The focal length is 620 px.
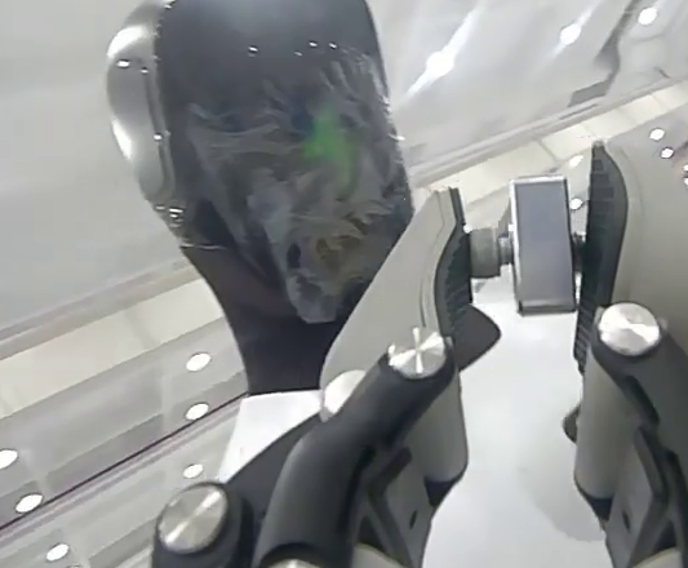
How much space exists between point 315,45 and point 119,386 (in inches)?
214.77

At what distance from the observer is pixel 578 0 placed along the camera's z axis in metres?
5.20

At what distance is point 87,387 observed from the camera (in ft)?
17.33

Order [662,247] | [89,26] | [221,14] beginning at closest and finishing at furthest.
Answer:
[662,247] → [221,14] → [89,26]

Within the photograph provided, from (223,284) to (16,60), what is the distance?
13.115ft

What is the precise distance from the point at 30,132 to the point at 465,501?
4.42 m

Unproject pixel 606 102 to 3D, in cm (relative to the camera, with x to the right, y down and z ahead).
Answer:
(304.8, -206.9, 648.6)

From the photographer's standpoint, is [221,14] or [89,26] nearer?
[221,14]

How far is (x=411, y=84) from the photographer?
5.14 m

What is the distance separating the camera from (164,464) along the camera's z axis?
6.35 m

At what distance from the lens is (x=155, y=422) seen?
20.083 ft

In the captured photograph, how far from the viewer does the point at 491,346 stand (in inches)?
14.76

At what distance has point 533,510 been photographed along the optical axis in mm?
295

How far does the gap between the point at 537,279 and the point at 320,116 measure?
0.941 feet

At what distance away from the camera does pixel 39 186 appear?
4461 mm

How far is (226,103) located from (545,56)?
6059mm

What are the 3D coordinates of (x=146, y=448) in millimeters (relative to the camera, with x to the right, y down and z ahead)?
(-1675, 1450, 6310)

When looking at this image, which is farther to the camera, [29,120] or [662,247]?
[29,120]

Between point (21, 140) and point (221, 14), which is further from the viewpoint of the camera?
point (21, 140)

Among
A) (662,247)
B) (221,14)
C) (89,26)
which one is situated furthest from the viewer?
(89,26)

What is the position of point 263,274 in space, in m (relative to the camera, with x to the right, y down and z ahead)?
(-0.042, -0.007, 0.399)

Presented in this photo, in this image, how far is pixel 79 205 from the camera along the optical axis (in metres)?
4.70

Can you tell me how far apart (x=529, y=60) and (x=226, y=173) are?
5.94 metres
